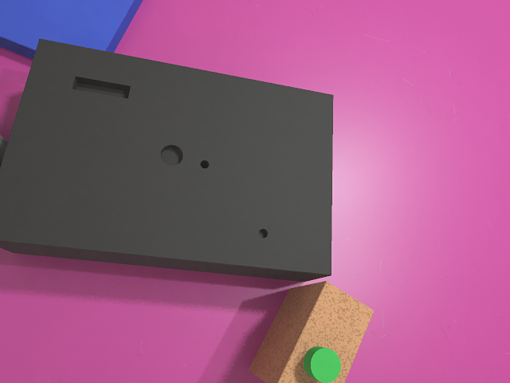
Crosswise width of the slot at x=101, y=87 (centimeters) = 1
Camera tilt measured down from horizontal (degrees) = 69
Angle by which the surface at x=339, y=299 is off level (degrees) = 0
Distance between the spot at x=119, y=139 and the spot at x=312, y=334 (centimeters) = 17
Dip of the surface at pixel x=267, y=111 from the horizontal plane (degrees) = 0
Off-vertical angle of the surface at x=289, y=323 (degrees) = 0
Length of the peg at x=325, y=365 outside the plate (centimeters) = 1
